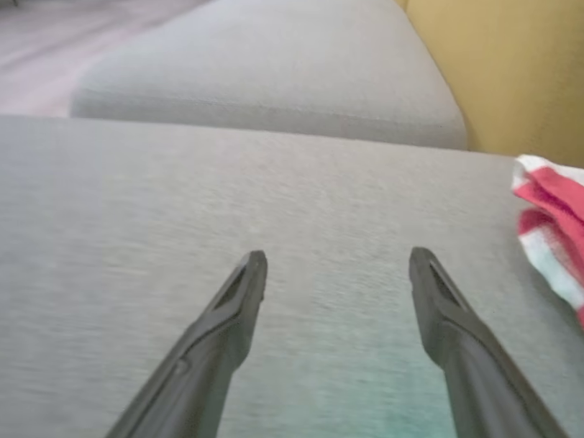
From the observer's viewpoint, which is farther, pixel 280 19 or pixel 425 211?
pixel 280 19

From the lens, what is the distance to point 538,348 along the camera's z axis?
0.463 feet

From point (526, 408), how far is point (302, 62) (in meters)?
0.523

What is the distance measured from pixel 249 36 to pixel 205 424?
0.621m

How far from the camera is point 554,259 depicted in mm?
153

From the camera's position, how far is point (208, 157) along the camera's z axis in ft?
0.859

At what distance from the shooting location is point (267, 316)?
0.151 meters

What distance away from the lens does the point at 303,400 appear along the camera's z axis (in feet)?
0.406

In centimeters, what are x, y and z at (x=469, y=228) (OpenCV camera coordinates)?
(10.8, 0.6, 20.5)

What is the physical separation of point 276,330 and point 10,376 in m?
0.094

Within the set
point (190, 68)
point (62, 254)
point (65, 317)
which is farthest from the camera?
point (190, 68)

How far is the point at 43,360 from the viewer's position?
0.440 ft

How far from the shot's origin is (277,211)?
0.208 metres

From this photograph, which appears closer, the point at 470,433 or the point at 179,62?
the point at 470,433

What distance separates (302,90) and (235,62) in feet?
0.366

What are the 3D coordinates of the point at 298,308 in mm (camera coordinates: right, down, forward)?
(3, 39, 154)

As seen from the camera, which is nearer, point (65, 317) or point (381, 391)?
point (381, 391)

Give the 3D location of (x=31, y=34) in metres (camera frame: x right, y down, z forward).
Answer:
(-1.320, -0.935, 1.930)

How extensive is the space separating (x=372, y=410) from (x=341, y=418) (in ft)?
0.039

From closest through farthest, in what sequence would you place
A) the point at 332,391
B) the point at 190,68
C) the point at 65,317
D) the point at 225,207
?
the point at 332,391 < the point at 65,317 < the point at 225,207 < the point at 190,68

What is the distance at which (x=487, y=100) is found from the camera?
0.496 meters

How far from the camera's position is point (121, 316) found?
14.9cm

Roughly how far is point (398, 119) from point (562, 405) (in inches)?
14.99
